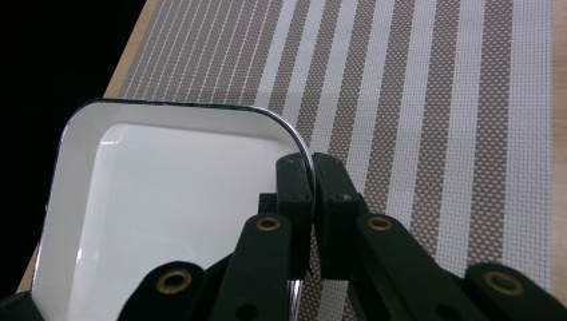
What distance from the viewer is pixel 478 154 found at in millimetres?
127

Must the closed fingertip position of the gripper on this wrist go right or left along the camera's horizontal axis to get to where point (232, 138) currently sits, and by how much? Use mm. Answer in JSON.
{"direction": "left", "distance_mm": 35}

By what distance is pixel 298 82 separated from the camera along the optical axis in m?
0.181

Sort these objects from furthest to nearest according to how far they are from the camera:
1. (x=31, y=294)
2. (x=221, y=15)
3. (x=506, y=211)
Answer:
(x=221, y=15) > (x=31, y=294) > (x=506, y=211)

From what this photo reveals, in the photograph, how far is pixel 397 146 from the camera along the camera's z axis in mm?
143

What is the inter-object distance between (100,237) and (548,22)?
254 mm

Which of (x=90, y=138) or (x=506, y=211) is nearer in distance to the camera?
(x=506, y=211)

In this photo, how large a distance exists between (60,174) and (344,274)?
165 mm

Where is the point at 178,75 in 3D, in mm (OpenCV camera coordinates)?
(-84, -68, 234)

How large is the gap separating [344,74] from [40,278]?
7.84 inches

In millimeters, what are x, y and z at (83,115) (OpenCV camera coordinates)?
(-115, -26, 166)

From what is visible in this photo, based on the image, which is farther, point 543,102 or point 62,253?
point 62,253

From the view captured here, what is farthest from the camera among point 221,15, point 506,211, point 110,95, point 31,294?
point 110,95

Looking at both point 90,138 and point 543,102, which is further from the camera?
point 90,138

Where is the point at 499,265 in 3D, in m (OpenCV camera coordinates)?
(0.042, 0.020, 0.056)

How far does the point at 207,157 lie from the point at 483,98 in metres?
0.137

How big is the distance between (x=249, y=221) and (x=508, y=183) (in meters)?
0.112

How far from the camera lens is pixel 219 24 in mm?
233

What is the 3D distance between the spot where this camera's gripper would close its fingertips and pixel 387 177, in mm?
50

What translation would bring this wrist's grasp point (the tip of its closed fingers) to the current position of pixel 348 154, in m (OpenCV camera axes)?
(0.025, -0.010, 0.040)

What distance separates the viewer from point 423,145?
5.43 inches

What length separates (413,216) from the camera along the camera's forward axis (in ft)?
0.426

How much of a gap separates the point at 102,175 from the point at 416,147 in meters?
0.176

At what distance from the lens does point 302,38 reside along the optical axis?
0.628 feet

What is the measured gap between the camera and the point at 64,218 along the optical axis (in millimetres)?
162

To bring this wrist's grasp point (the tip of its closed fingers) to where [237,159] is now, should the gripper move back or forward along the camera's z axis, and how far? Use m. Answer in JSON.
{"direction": "forward", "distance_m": 0.032}

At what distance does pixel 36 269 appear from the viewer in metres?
0.150
